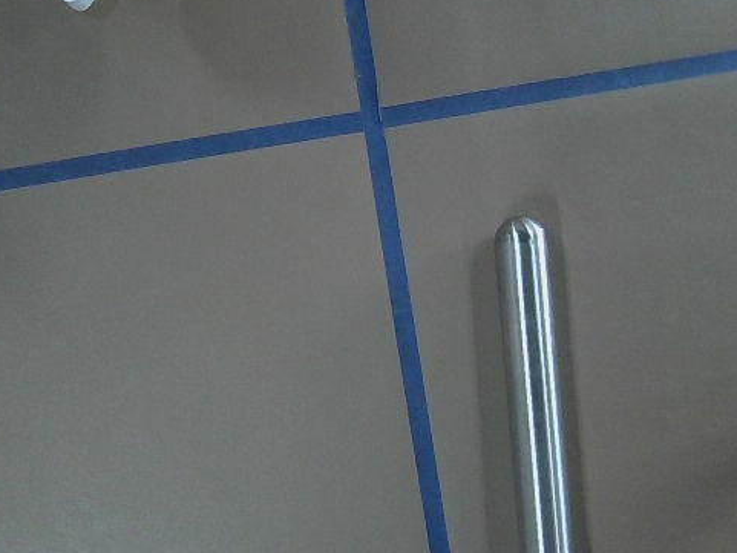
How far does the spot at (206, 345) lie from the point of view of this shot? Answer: 13.6 inches
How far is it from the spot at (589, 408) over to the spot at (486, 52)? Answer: 7.0 inches
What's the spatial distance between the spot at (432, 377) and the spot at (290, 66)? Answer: 6.5 inches
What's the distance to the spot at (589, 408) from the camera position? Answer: 13.8 inches
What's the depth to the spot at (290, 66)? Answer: 13.5 inches
